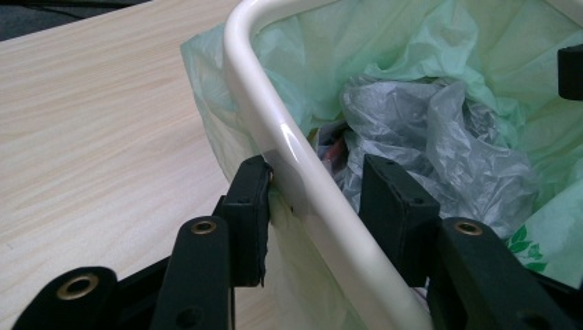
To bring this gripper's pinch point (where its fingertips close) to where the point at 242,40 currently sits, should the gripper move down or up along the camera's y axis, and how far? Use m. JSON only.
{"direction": "up", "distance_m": 0.044}

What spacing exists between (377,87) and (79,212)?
220mm

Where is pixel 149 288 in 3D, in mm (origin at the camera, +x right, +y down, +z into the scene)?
(-31, 27, 64)

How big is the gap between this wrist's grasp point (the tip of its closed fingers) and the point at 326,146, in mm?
98

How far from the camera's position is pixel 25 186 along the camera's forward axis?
0.718 feet

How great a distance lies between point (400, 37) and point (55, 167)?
26.1cm

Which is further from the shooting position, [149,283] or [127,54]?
[127,54]

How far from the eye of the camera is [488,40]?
164 millimetres

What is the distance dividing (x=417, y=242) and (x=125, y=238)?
0.203 meters

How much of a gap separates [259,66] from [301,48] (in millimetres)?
56

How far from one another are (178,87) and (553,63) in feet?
0.871

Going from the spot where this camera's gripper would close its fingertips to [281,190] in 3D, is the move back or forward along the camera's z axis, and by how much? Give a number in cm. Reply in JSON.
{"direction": "back", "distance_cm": 2.7}

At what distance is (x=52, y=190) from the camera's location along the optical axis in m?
0.219

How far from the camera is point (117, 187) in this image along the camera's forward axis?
224 millimetres

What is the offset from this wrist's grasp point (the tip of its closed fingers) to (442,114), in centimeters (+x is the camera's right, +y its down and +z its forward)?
(6.2, -3.0, 2.8)

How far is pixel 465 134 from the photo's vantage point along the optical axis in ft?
0.451

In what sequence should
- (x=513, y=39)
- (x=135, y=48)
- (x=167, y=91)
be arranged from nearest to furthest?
(x=513, y=39), (x=167, y=91), (x=135, y=48)

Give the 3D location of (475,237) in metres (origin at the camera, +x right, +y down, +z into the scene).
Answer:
(0.039, 0.015, 0.062)

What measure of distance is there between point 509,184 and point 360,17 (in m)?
0.102

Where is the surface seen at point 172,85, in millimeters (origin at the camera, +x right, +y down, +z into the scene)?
(-108, -72, 273)

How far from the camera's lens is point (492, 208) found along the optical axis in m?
0.132

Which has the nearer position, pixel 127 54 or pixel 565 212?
pixel 565 212

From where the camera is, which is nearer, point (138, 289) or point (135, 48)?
point (138, 289)

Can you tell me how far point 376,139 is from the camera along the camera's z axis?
0.511 feet

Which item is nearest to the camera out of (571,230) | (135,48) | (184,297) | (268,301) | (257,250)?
(184,297)

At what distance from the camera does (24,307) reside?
0.607 feet

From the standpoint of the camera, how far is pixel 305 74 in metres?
0.155
